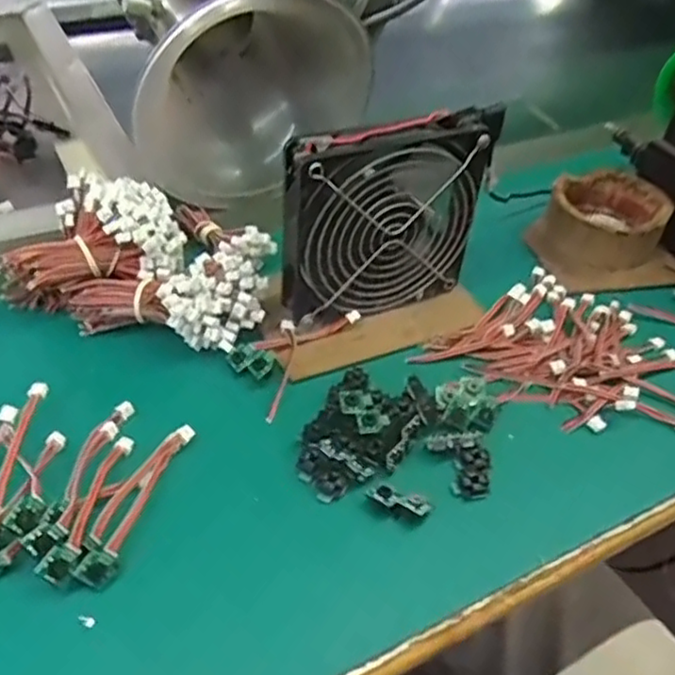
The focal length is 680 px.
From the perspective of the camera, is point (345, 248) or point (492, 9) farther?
point (492, 9)

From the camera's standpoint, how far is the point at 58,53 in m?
0.661

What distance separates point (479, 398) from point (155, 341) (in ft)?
0.651

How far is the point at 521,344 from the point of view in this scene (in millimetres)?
432

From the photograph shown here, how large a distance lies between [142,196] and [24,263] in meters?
0.097

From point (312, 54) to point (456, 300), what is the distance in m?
0.212

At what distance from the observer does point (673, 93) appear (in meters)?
0.490

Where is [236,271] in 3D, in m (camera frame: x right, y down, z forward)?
(-0.061, -0.040, 0.410)

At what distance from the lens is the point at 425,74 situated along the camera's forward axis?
1.460 metres

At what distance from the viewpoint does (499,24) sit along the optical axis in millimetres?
1190

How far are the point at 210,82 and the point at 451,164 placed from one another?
0.234m

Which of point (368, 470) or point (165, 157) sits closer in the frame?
point (368, 470)

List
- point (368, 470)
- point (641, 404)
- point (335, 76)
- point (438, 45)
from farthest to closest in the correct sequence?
point (438, 45) > point (335, 76) > point (641, 404) > point (368, 470)

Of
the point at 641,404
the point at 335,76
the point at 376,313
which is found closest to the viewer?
the point at 641,404

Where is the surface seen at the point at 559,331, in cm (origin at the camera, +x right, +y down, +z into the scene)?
(14.7, -0.4, 45.0)

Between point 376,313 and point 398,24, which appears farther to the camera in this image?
point 398,24

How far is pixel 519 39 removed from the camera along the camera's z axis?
1.170 metres

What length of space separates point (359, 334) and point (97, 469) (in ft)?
0.589

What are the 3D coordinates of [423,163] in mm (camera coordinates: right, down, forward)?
(49, -99, 388)

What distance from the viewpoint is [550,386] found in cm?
40.7

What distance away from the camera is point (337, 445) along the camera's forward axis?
364 millimetres

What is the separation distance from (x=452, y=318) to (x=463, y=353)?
0.034 m

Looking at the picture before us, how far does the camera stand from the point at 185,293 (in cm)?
39.7
